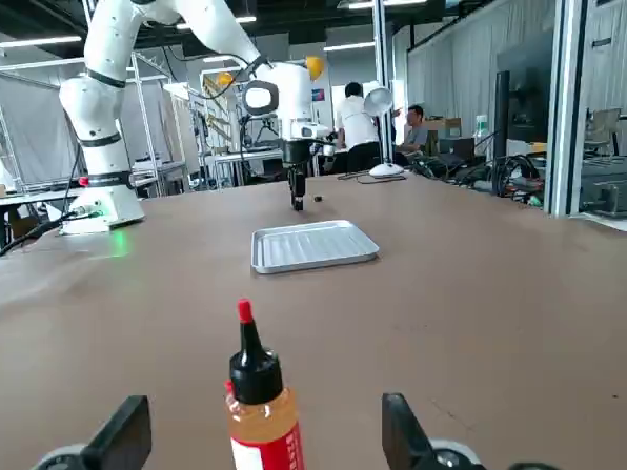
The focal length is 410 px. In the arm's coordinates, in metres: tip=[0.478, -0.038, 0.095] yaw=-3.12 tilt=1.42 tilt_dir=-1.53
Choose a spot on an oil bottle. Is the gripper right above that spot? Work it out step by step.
Oil bottle: at (262, 422)
Going straight down, the gripper lands: below the image
Gap right in the image ≈ -0.007 m
Gap up in the image ≈ 0.012 m
Image right, in the arm's axes = (cos(yaw), sin(yaw)) = (cos(-3.12), sin(-3.12)) = (-1.000, -0.022)
Image up, in the arm's axes = (-sin(yaw), cos(yaw)) = (0.022, -1.000)
Move = gap right * image right + gap up * image up = -0.007 * (-1.000, -0.022) + 0.012 * (0.022, -1.000) = (0.007, -0.012) m
Goal = tip + move = (0.478, -0.038) + (0.007, -0.012) = (0.485, -0.050) m
Length of the move = sqrt(0.007^2 + (-0.012)^2) = 0.014 m
Lined up (within 0.02 m)? 0.014 < 0.02, so yes
